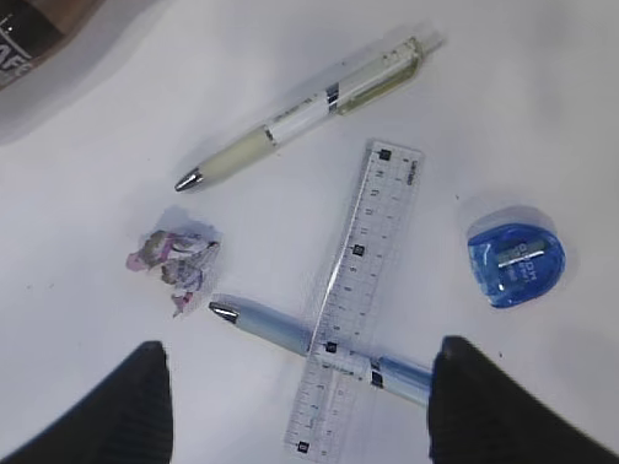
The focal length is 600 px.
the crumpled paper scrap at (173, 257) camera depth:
28.8 centimeters
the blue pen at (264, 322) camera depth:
30.2 centimeters
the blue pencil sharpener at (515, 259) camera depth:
28.7 centimeters
